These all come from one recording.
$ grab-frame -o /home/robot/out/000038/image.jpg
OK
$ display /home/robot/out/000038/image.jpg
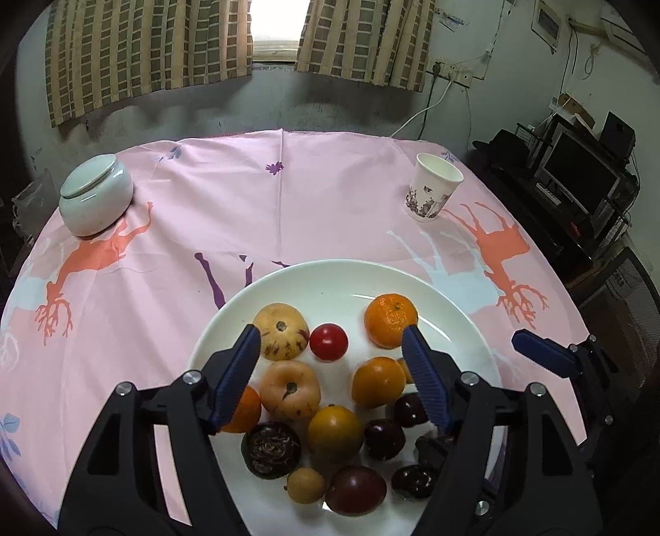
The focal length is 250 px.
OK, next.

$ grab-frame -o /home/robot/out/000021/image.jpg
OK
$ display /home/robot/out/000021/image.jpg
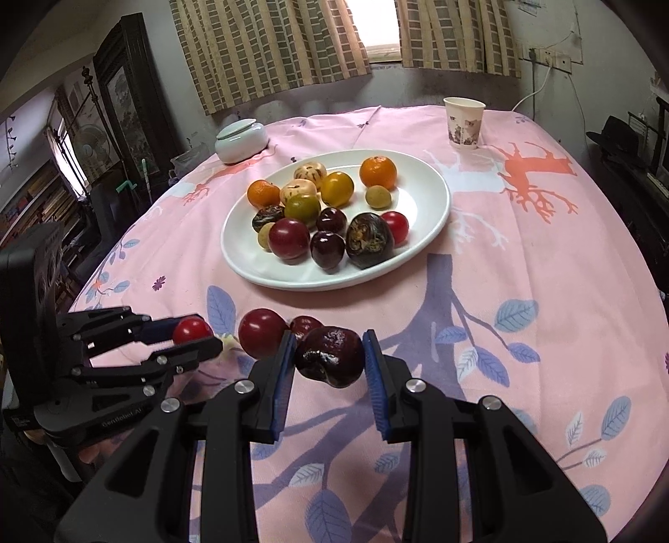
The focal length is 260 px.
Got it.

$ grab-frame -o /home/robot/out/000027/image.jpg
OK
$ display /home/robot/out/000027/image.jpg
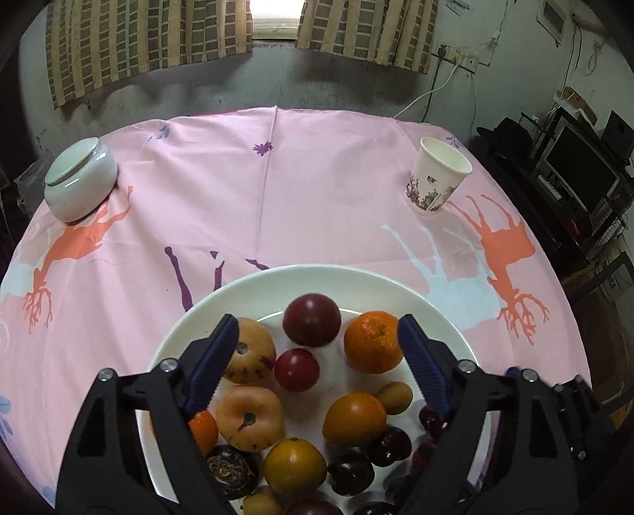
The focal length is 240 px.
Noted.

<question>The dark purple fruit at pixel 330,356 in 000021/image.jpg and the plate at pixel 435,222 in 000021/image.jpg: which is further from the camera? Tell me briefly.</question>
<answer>Farther: the plate</answer>
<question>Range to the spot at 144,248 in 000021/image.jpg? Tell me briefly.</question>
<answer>Roughly 37.6 centimeters from the viewpoint.</answer>
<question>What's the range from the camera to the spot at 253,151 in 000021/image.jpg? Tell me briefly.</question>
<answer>About 54.8 centimeters.</answer>
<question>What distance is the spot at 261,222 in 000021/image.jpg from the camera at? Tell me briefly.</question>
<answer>Looks like 27.9 centimeters.</answer>
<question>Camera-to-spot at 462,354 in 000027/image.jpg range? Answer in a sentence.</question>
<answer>It's roughly 15.8 centimeters from the lens.</answer>
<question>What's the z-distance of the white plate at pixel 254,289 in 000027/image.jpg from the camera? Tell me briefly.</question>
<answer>Estimated at 17.4 centimeters.</answer>
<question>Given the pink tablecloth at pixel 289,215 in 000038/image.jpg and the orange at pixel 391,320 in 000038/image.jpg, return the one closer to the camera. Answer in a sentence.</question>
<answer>The orange is nearer the lens.</answer>
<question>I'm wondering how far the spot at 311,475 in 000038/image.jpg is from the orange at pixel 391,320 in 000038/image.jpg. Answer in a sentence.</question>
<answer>I'd say 13.1 centimeters.</answer>
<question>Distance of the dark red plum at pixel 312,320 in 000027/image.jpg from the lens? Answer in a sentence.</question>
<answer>The camera is 15.6 centimeters from the dark red plum at pixel 312,320 in 000027/image.jpg.</answer>
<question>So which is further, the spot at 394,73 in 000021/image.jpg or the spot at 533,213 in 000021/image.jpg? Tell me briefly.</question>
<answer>Looks like the spot at 394,73 in 000021/image.jpg.</answer>
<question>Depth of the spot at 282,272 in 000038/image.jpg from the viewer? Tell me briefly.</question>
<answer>About 21.7 centimeters from the camera.</answer>
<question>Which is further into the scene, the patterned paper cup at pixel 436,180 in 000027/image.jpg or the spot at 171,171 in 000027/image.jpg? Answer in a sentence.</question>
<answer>The spot at 171,171 in 000027/image.jpg is deeper.</answer>
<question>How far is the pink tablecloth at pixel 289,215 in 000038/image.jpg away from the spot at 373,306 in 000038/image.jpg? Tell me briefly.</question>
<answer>Best guess: 17.5 centimeters.</answer>
